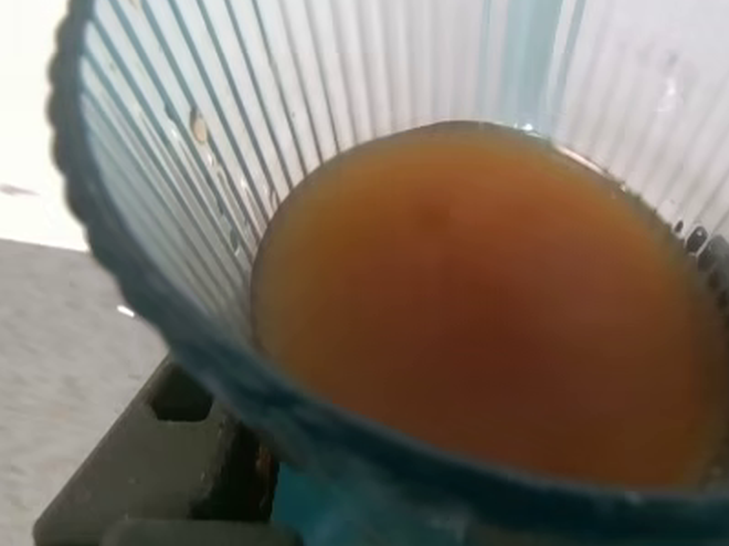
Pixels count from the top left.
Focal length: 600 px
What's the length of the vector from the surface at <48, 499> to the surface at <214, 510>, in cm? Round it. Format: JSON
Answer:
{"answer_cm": 26}
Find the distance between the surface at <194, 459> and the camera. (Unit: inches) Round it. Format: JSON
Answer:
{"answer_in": 3}
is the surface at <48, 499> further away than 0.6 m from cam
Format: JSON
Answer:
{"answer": false}
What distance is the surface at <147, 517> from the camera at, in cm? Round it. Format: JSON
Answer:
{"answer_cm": 7}
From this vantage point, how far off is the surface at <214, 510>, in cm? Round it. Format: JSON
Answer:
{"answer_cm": 7}
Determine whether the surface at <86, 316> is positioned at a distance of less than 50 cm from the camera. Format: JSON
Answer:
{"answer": true}
